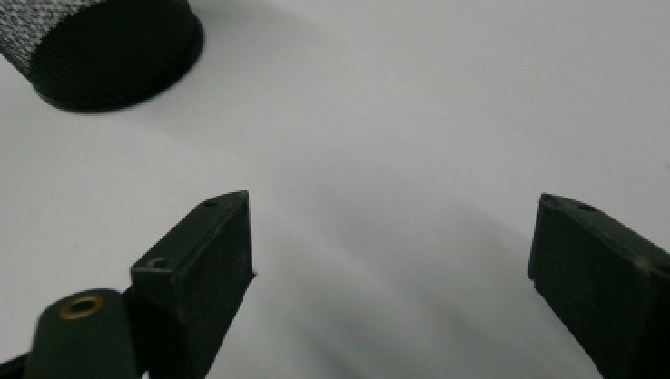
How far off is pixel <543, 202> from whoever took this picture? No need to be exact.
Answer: 0.09 meters
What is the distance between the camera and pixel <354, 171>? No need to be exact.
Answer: 0.16 meters
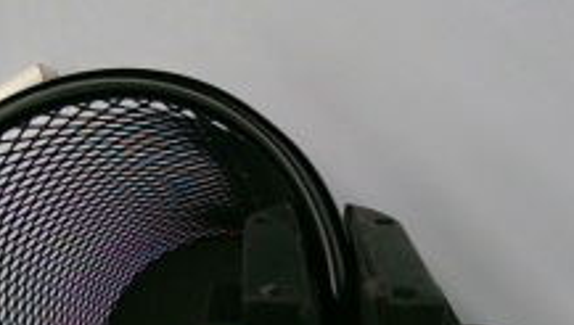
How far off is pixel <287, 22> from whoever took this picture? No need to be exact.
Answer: 0.24 meters
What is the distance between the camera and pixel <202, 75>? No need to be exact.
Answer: 0.24 meters
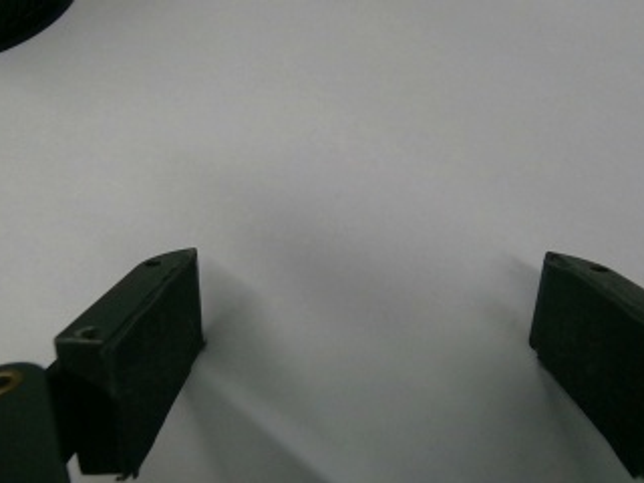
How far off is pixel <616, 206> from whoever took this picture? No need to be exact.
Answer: 0.12 meters
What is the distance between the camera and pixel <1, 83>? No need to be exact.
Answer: 0.14 meters
